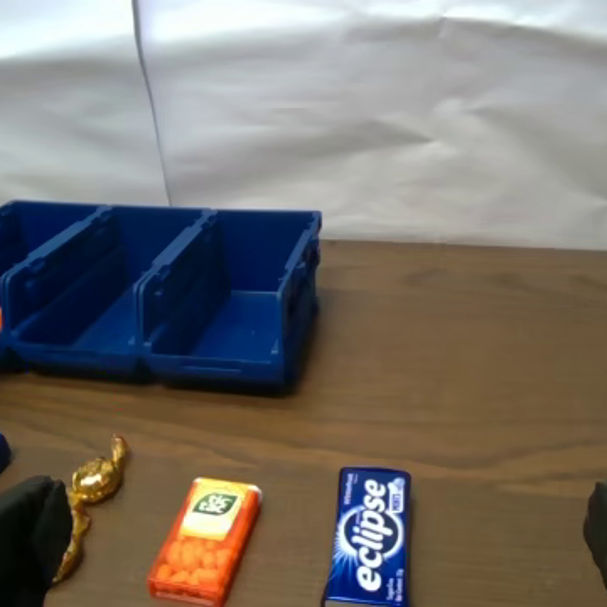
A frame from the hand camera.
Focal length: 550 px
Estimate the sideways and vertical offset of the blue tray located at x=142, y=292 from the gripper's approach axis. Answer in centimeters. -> 13.4 cm to the left and 9.1 cm down
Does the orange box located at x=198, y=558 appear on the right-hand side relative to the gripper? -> no
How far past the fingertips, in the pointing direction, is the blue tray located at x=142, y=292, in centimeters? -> about 25.3 cm
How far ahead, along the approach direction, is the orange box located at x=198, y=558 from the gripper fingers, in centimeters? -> about 10.0 cm
